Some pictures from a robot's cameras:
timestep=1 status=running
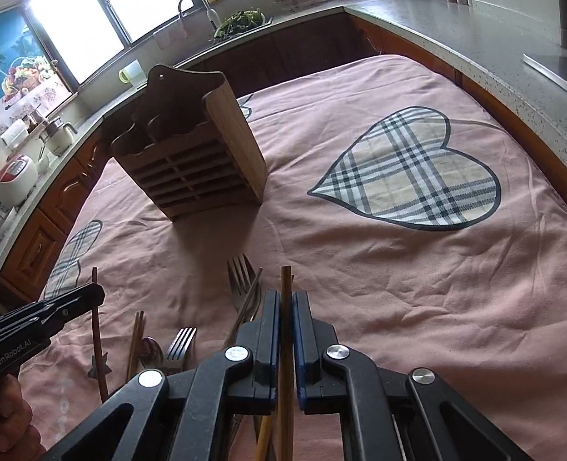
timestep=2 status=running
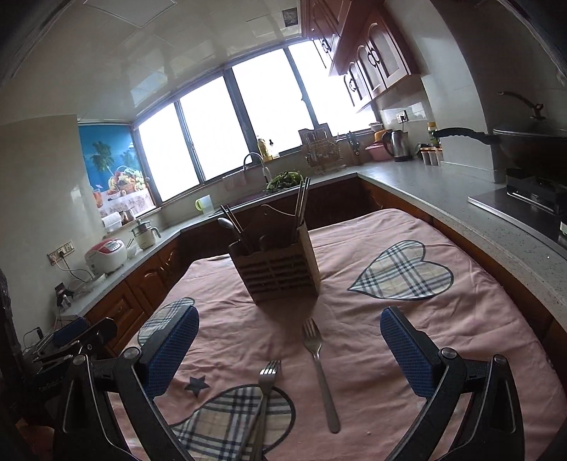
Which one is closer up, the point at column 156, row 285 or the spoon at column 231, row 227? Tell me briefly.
Going with the spoon at column 231, row 227.
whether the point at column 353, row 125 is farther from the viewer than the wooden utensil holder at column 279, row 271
Yes.
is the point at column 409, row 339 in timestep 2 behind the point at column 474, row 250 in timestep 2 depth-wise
No.
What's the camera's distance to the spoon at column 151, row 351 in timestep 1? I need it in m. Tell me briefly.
The spoon at column 151, row 351 in timestep 1 sits about 0.229 metres away.
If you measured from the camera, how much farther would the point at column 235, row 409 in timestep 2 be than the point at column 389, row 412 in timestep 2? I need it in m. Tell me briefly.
Something like 0.061 metres.
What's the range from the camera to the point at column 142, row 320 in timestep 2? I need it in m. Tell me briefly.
It's roughly 1.030 metres from the lens.
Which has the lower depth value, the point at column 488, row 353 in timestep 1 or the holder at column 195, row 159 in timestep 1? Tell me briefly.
The point at column 488, row 353 in timestep 1, I think.
